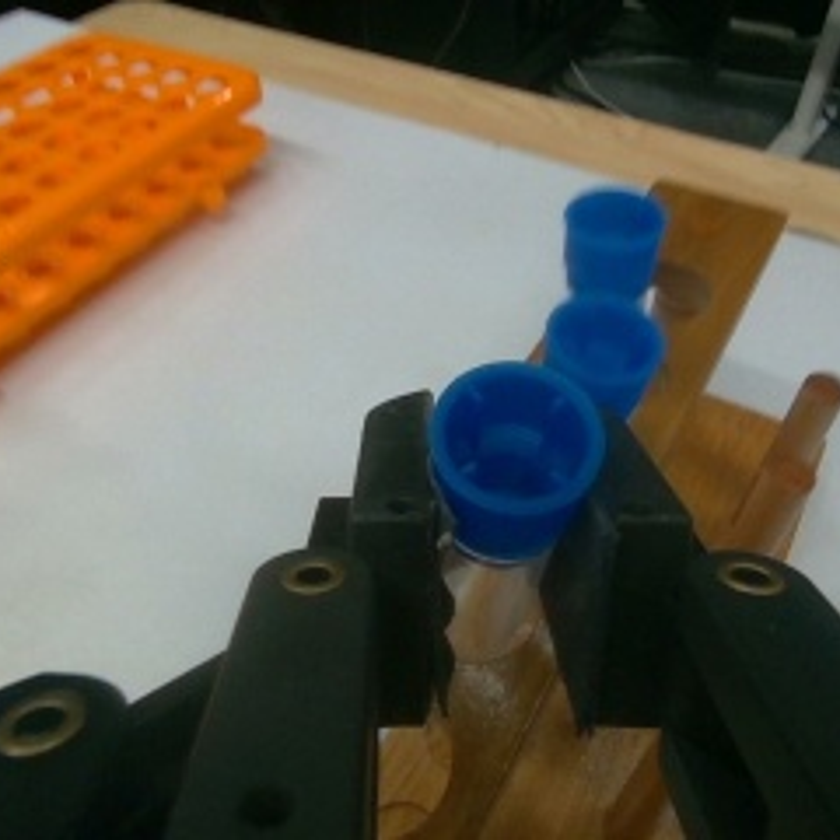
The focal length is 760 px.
To grasp the blue cap @ (512, 428), the gripper must open about 2 cm.
From the viewpoint of this photo, the blue cap @ (512, 428) is 9 cm away.
